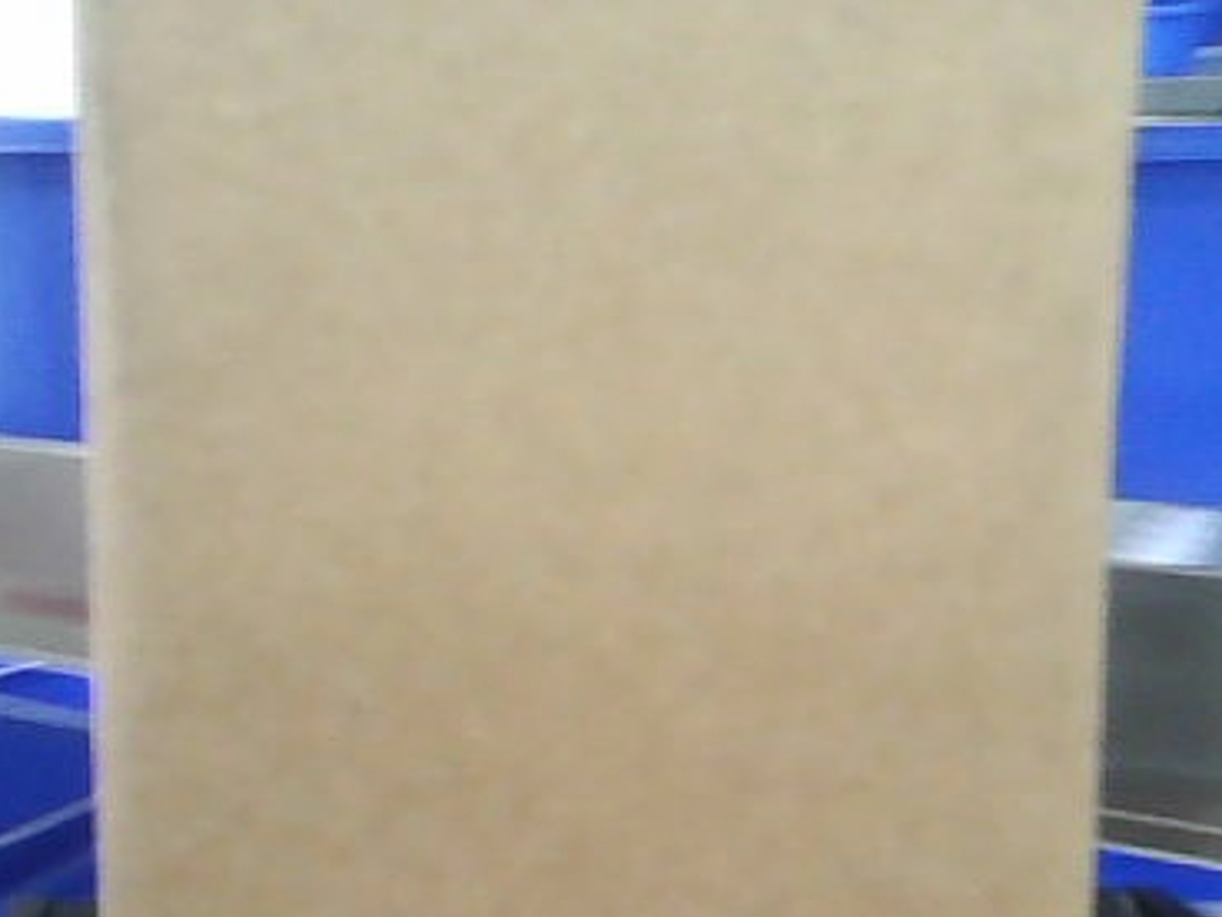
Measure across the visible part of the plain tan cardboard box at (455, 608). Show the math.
True span ≈ 4.7 cm
Edge pixels: (101, 608), (1100, 608)
Span in the image = 1100 - 101 = 999 px
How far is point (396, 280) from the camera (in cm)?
7.0
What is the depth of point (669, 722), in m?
0.075
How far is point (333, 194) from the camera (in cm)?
7.0
